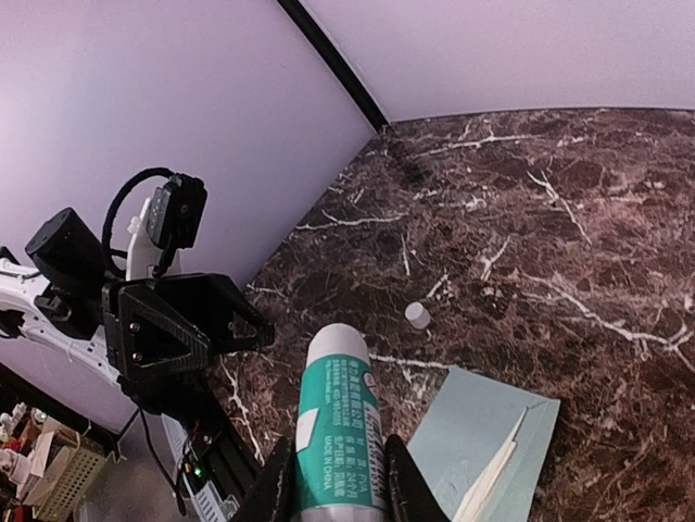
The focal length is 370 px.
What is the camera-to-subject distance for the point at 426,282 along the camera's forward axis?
0.467 m

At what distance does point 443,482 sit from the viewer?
0.286m

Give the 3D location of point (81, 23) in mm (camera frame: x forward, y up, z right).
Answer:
(498, 459, -493)

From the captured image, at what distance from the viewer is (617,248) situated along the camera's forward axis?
1.049ft

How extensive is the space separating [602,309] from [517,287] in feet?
0.333

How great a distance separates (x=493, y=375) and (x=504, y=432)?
2.41 inches

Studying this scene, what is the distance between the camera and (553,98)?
1.767 ft

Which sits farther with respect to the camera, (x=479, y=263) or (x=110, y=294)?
(x=479, y=263)

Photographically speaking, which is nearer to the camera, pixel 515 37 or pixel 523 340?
pixel 523 340

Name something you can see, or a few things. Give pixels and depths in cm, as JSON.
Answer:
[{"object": "small white cap", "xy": [415, 315], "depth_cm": 41.6}]

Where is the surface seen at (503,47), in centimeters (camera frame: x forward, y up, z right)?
(52.8, 37.0, 28.7)

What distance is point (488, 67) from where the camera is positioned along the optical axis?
585mm

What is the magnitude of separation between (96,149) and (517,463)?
2.573 ft

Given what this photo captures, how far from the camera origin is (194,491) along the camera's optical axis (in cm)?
44.9

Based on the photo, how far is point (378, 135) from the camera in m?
0.861

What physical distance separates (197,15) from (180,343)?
2.349 feet

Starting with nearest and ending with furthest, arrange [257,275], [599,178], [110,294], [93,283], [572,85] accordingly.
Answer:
1. [110,294]
2. [93,283]
3. [599,178]
4. [572,85]
5. [257,275]

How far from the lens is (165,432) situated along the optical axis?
585 mm
